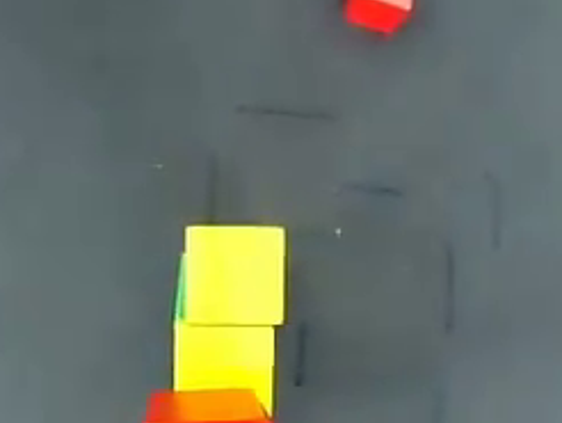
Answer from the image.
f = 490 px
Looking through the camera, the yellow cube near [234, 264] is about 6 in away.
